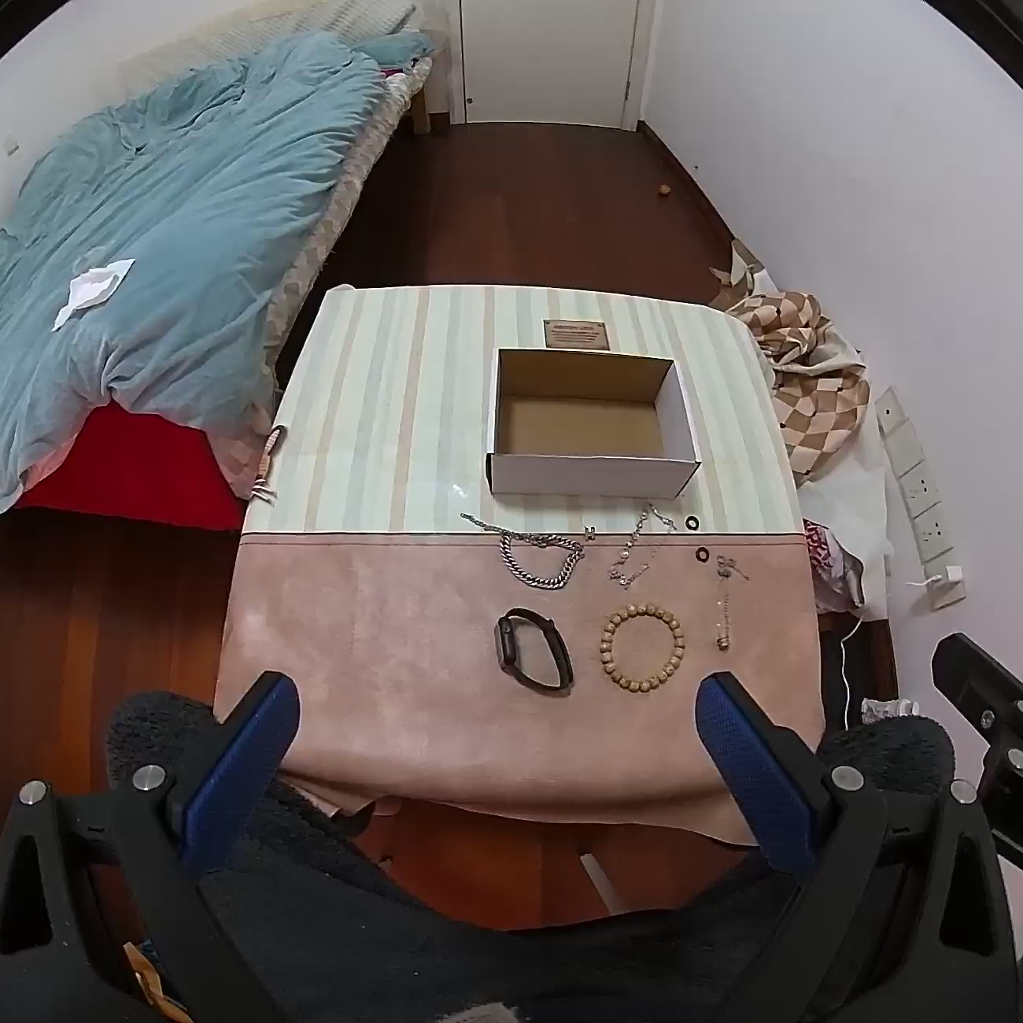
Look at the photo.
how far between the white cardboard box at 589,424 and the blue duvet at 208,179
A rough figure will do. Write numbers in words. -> seven hundred forty-nine millimetres
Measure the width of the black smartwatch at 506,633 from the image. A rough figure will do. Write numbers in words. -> fifty-seven millimetres
